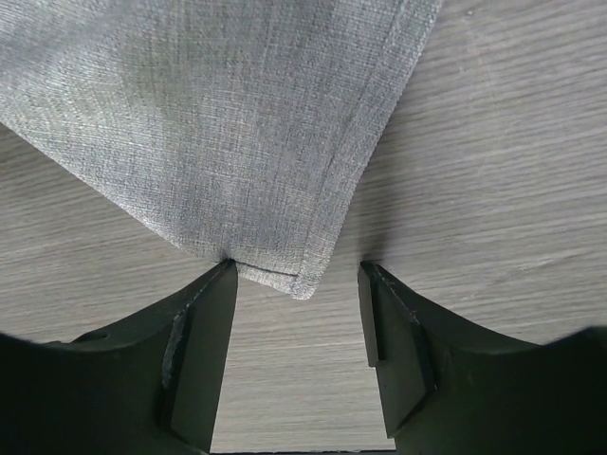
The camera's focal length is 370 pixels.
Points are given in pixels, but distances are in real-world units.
| d(point column 2, row 261, point column 260, row 99) | 14.9 cm |
| foreground pick, point column 516, row 63 vs point column 2, row 261 | point column 516, row 63 |
| range to point column 39, row 241 | 16.0 cm |
| point column 232, row 218 z distance from camera | 14.2 cm |
| spatial distance point column 39, row 241 to point column 120, row 75 | 9.2 cm |
| point column 120, row 75 range from camera | 11.4 cm |
| distance from camera to point column 260, row 99 | 11.5 cm |
